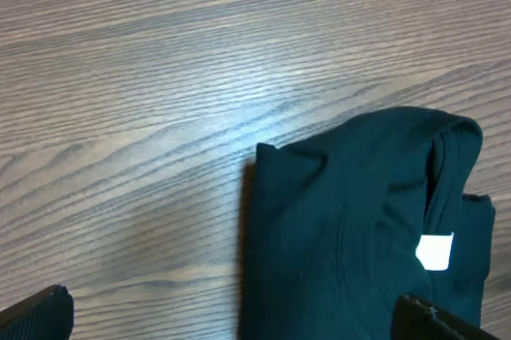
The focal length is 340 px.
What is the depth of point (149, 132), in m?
0.28
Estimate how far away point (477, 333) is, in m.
0.07
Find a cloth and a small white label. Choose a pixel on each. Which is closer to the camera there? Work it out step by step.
Cloth: at (359, 187), depth ≈ 21.7 cm
Small white label: at (434, 246), depth ≈ 24.9 cm
Compare the depths: 21.7 < 24.9
Answer: cloth
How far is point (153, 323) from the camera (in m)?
0.28
